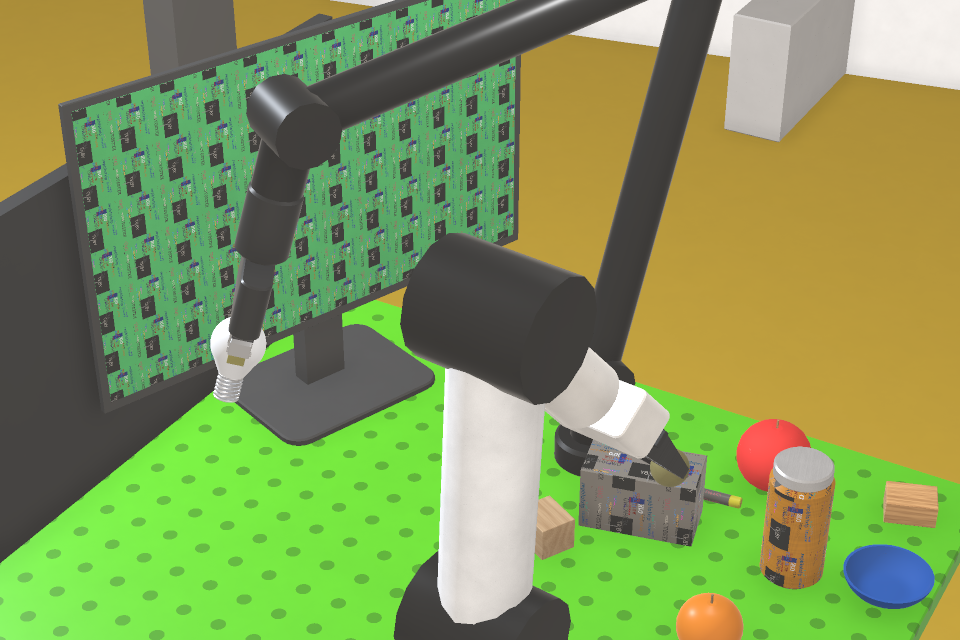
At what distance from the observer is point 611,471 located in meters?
1.860

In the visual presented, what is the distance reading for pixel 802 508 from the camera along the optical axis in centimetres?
175.3

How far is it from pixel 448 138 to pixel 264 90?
0.537 meters

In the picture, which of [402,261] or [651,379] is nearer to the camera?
[402,261]

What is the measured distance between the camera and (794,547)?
5.841 ft

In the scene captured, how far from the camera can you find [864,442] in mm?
3331

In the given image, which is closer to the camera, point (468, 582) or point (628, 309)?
point (468, 582)

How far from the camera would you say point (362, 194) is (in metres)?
2.026

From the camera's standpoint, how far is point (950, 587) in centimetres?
298.1

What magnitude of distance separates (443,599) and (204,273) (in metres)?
0.587

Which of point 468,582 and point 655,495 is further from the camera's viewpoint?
point 655,495

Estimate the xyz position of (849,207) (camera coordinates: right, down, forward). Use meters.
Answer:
(0.869, -0.265, 4.113)

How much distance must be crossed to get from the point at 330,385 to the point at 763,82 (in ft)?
8.149

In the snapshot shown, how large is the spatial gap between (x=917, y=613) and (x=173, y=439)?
85.7 centimetres

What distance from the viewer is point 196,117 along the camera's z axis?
5.991 ft

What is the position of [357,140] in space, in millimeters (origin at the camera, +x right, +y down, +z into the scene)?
(-139, -204, 1986)

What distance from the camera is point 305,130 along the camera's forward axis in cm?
154.1

